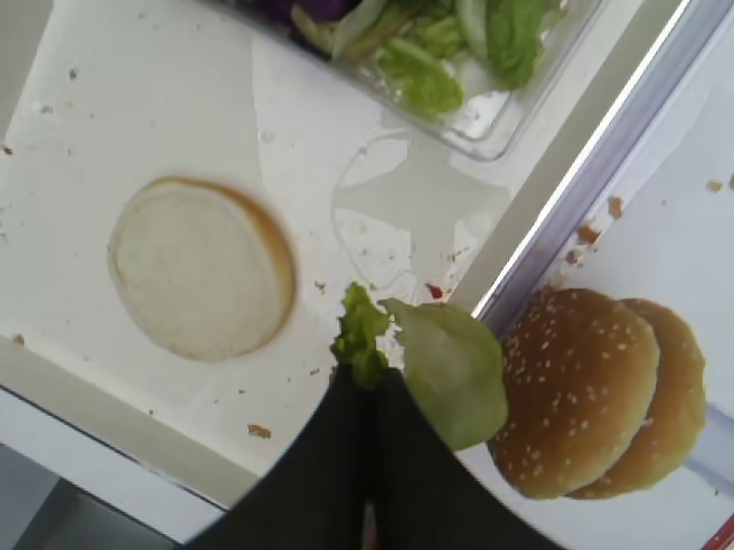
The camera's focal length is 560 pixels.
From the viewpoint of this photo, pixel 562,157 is 25.4cm away.
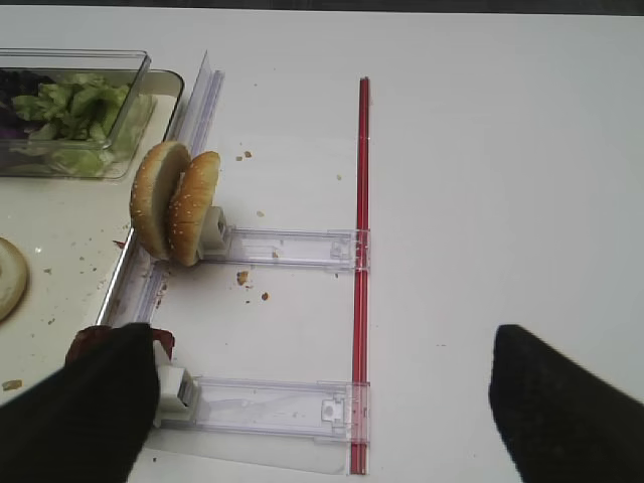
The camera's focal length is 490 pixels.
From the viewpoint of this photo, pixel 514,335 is 10.8cm away.
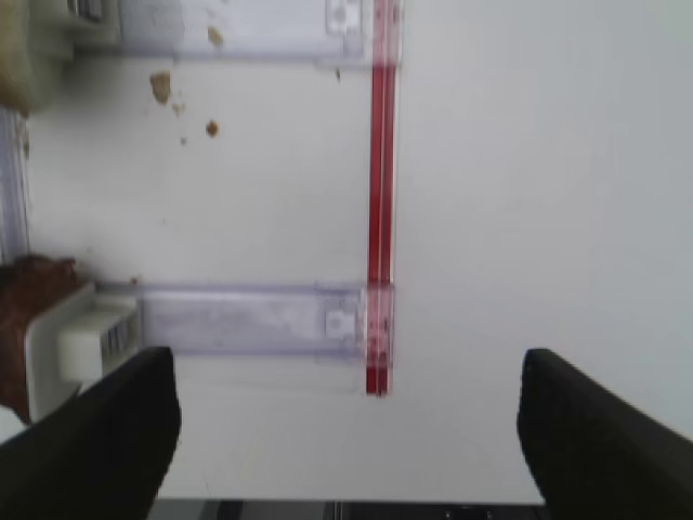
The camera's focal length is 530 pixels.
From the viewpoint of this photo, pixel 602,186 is 23.8cm away.
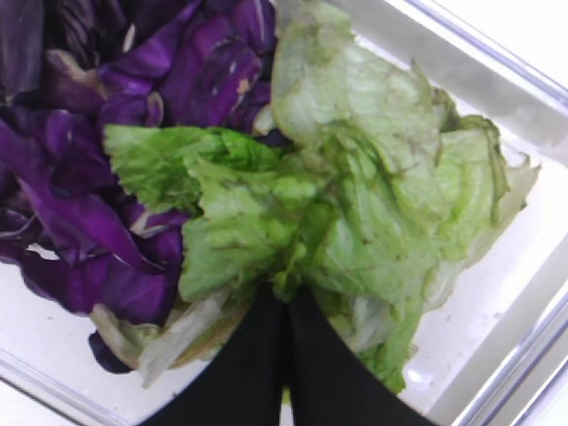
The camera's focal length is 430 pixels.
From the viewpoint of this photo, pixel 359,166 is 11.3cm away.
